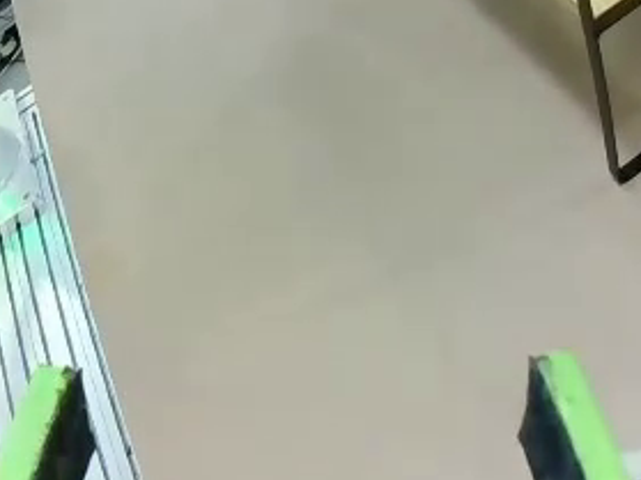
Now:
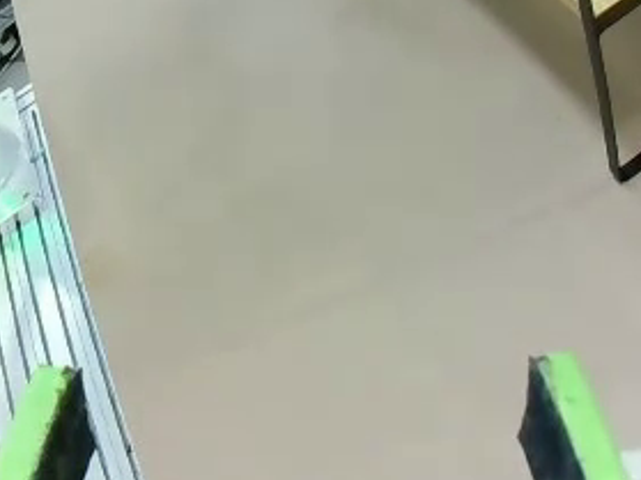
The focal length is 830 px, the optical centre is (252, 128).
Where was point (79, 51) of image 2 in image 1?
[79, 53]
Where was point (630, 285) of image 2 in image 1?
[629, 286]
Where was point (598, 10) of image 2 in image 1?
[597, 11]
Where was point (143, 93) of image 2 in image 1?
[143, 94]
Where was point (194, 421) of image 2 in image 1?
[193, 422]
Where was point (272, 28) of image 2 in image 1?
[272, 30]
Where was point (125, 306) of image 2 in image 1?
[125, 307]
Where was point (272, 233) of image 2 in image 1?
[271, 234]
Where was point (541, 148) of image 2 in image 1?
[540, 149]
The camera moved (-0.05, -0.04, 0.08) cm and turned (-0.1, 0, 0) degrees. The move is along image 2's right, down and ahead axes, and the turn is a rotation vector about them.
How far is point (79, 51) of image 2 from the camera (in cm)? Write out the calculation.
In image 1: (79, 53)
Lens distortion: small
With the camera's turn undone = (79, 53) rotated by (0.1, 0, 0) degrees = (79, 52)
Parallax in y = 52 − 51 = 1 px, too small to triangulate
Estimated depth ≈ 89.9 cm
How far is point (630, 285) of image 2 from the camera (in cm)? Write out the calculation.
In image 1: (629, 286)
Lens distortion: too large to triangulate
Estimated depth ≈ 48.1 cm
